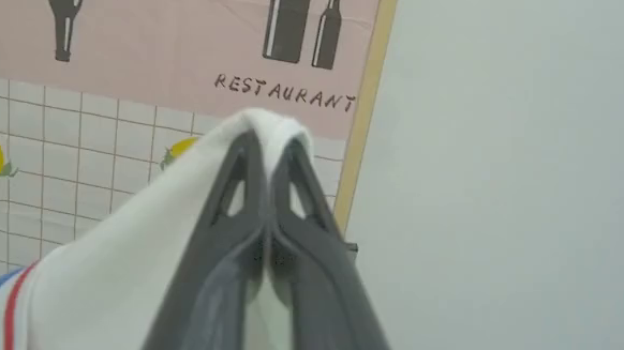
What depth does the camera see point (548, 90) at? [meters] roughly 0.83 m
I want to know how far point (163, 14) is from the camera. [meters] roughly 0.61 m
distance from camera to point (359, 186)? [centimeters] roughly 89 cm
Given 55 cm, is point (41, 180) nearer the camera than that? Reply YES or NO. NO
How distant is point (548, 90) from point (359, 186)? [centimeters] roughly 32 cm
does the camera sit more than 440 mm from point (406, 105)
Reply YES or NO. YES
